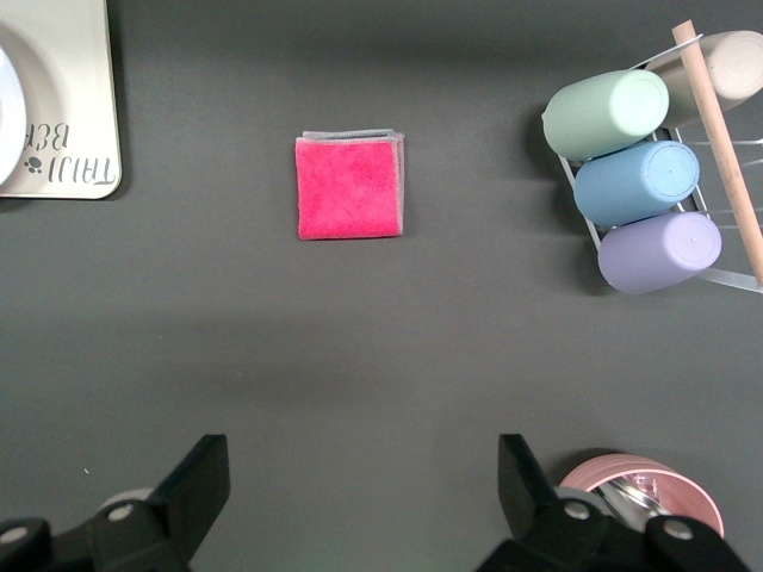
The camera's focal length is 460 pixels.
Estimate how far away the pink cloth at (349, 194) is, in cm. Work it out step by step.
Actual size ≈ 11.8 cm
Endpoints: (348, 134), (351, 238)
Apparent size = √((351 - 348)² + (238 - 134)²) = 104 px
Depth = focal length × actual size / apparent size = 460 × 11.8 / 104 = 52.2 cm
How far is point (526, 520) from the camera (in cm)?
11.7
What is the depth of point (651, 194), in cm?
39.5
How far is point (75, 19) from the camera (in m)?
0.51
